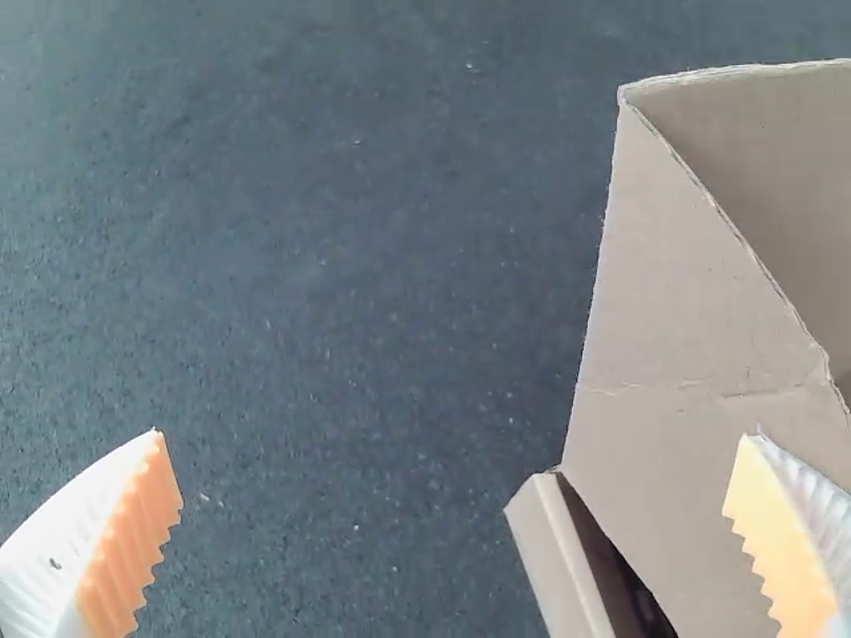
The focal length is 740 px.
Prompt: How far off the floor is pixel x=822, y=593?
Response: 7.6 inches

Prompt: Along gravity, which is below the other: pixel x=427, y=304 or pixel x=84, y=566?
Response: pixel x=427, y=304

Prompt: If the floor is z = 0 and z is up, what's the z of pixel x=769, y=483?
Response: 6.9 inches

